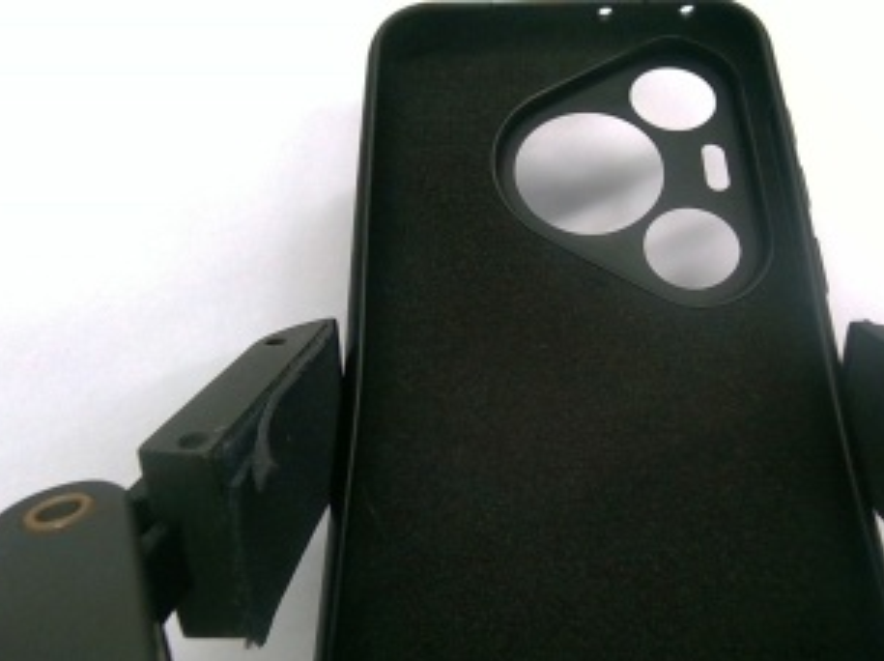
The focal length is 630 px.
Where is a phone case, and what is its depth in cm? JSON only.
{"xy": [607, 537], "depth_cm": 8.1}
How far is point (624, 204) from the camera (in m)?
0.15
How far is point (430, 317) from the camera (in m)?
0.09
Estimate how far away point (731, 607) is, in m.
0.08
